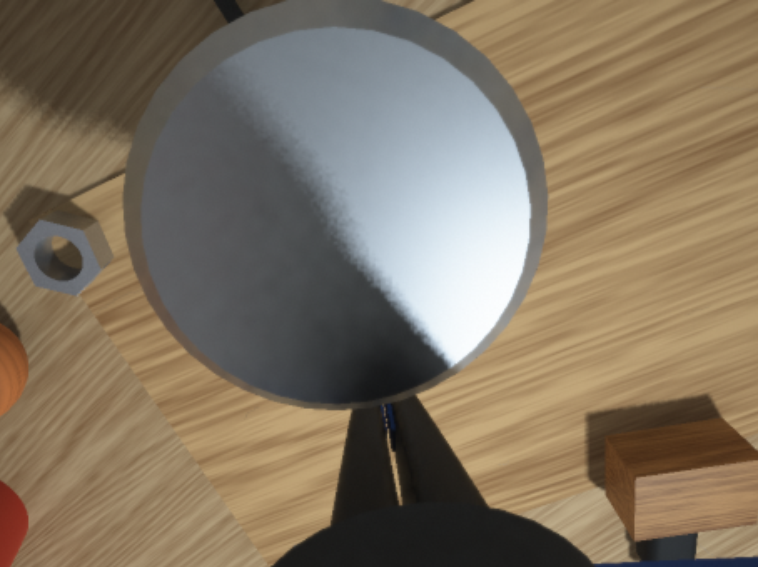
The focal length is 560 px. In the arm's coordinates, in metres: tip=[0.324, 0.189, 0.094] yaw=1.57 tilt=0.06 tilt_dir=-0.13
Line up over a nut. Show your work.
Nut: pixel (50, 264)
Where the gripper would land: (369, 302)
Gap right in the image ~ -0.118 m
Gap up in the image ~ 0.024 m
Image right, in the arm's axes = (cos(yaw), sin(yaw)) = (cos(1.57), sin(1.57)) = (0.001, 1.000)
Image up, in the arm's axes = (-sin(yaw), cos(yaw)) = (-1.000, 0.001)
Move = gap right * image right + gap up * image up = -0.118 * (0.001, 1.000) + 0.024 * (-1.000, 0.001) = (-0.024, -0.118) m
Goal = tip + move = (0.324, 0.189) + (-0.024, -0.118) = (0.300, 0.071) m
Length of the move = sqrt((-0.024)**2 + (-0.118)**2) = 0.120 m
Already lined up (within 0.02 m)? 0.120 >= 0.02, so no
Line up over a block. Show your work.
Block: pixel (683, 479)
Where the gripper would land: (369, 302)
Gap right in the image ~ 0.121 m
Gap up in the image ~ -0.071 m
Image right, in the arm's axes = (cos(yaw), sin(yaw)) = (cos(1.57), sin(1.57)) = (0.001, 1.000)
Image up, in the arm's axes = (-sin(yaw), cos(yaw)) = (-1.000, 0.001)
Move = gap right * image right + gap up * image up = 0.121 * (0.001, 1.000) + (-0.071) * (-1.000, 0.001) = (0.071, 0.121) m
Goal = tip + move = (0.324, 0.189) + (0.071, 0.121) = (0.395, 0.310) m
Length of the move = sqrt(0.071**2 + 0.121**2) = 0.140 m
Already lined up (within 0.02 m)? 0.140 >= 0.02, so no
